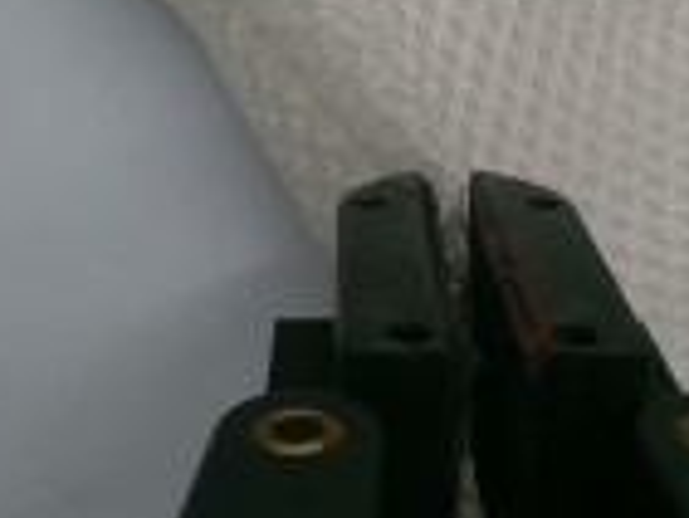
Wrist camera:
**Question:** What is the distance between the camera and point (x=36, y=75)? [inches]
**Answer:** It's roughly 5.5 inches from the lens.

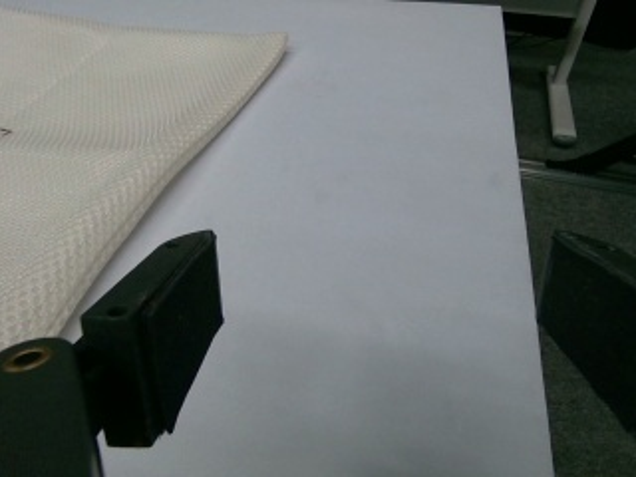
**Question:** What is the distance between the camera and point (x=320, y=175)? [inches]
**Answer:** It's roughly 9.1 inches from the lens.

